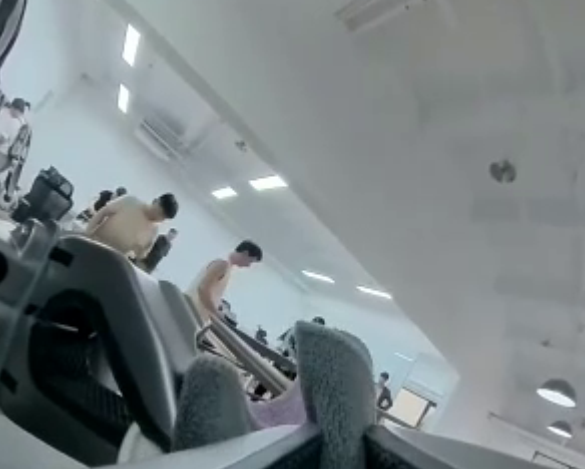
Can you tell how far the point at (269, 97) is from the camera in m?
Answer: The camera's distance to the point at (269, 97) comes out to 2.18 m.
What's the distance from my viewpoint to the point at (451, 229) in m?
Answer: The distance from the camera to the point at (451, 229) is 3.44 m.
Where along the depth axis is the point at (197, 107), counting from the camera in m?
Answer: Judging by eye, the point at (197, 107) is 5.43 m from the camera.
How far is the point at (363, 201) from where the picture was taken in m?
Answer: The camera sees the point at (363, 201) at a depth of 2.74 m.
